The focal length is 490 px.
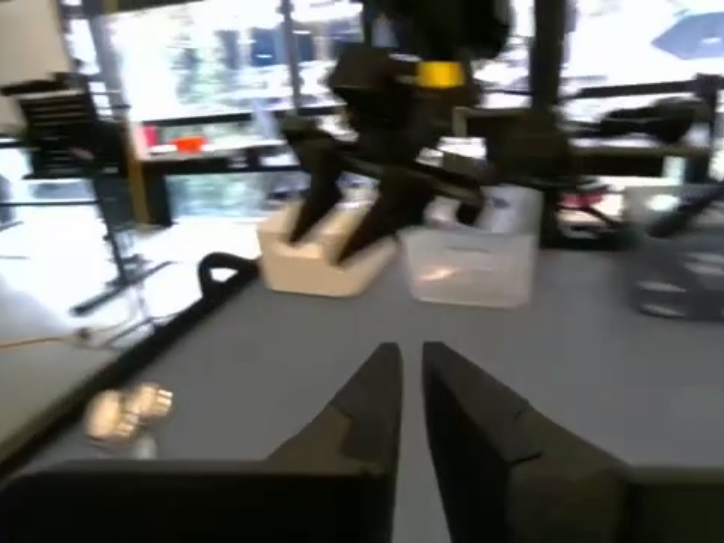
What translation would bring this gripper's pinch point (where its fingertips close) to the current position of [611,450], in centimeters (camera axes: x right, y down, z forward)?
(15.4, 9.7, 20.8)

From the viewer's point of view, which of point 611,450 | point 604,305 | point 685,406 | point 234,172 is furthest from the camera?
point 234,172

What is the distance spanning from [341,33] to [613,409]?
323.4 centimetres

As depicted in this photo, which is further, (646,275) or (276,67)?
(276,67)

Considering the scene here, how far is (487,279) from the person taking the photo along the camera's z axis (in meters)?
0.506

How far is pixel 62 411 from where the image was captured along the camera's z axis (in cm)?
38.5

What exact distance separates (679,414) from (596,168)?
29.17 inches

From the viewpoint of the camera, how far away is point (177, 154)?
2.327 meters

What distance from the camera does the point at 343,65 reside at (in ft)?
1.052

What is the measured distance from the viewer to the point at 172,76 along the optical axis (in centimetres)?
348.5

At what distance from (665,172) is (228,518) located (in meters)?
1.121

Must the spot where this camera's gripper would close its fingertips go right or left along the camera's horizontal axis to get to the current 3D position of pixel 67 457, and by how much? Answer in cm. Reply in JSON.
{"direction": "left", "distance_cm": 22.5}

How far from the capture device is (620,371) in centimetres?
39.6

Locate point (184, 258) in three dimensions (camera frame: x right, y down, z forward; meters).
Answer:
(-1.186, -0.086, 3.264)

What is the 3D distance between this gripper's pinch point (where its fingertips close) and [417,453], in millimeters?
245

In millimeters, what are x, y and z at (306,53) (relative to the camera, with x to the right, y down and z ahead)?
(-366, -1446, 3243)

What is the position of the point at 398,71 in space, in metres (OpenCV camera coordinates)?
(0.023, -0.126, 0.307)

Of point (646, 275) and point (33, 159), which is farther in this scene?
point (33, 159)

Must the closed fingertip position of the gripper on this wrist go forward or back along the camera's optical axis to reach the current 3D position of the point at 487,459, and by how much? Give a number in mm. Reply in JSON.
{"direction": "back", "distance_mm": 45}

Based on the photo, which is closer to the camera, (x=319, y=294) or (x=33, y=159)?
(x=319, y=294)

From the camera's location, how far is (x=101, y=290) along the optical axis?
2.928 metres

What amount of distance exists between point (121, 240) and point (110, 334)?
68.5 centimetres

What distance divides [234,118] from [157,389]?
131.56 inches

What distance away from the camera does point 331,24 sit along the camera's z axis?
3143 millimetres

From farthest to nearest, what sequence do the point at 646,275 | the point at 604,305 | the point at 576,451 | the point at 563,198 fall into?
the point at 563,198 > the point at 604,305 > the point at 646,275 > the point at 576,451

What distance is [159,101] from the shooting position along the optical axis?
11.734ft

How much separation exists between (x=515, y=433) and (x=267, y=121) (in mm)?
3199
